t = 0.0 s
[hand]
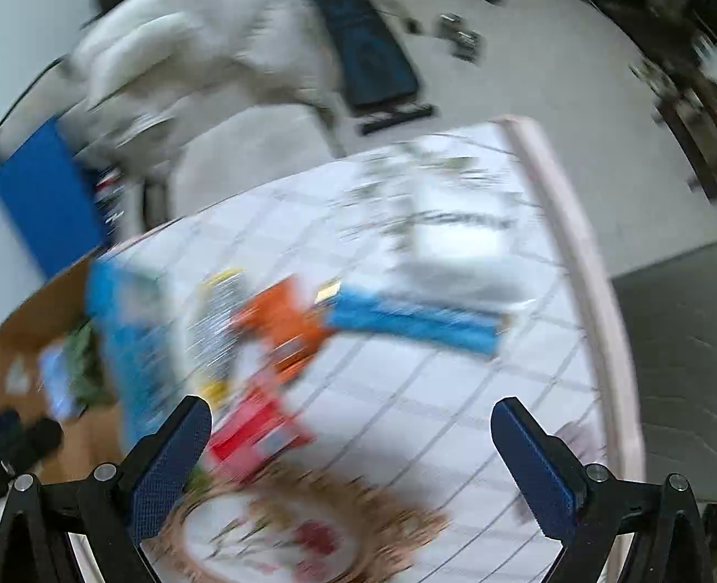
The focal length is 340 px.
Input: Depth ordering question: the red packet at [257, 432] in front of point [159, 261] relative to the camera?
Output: yes
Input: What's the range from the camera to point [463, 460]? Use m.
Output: 0.280 m
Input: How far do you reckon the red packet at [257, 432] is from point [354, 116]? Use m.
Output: 1.172 m
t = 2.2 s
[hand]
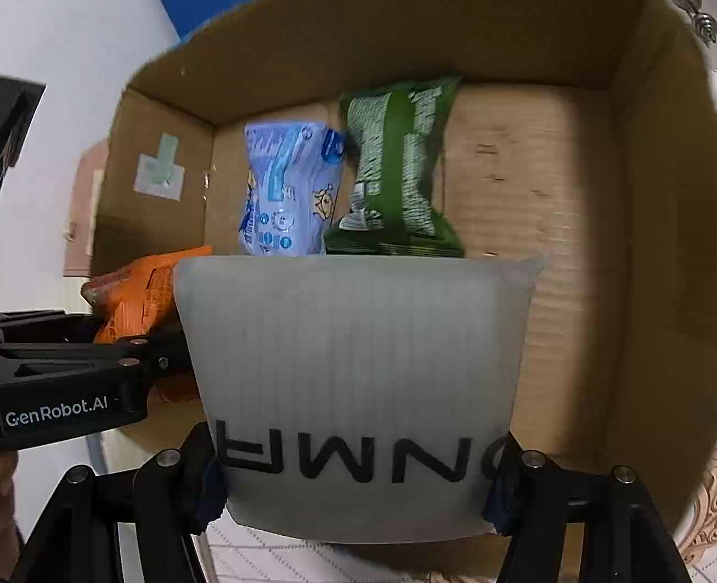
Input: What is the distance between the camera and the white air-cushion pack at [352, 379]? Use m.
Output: 0.074 m
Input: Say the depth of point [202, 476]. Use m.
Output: 0.070 m
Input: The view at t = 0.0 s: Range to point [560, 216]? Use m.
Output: 0.304 m
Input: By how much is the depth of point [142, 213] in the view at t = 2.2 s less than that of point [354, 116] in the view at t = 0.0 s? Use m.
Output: 0.946 m
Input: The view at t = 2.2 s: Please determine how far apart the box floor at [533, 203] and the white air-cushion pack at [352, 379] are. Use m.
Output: 0.155 m
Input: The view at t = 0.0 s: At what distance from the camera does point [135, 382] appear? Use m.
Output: 0.245 m
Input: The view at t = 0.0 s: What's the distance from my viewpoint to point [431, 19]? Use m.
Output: 1.228 m
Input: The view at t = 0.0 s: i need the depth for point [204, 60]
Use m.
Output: 0.547 m
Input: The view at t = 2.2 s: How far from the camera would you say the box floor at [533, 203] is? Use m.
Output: 0.169 m
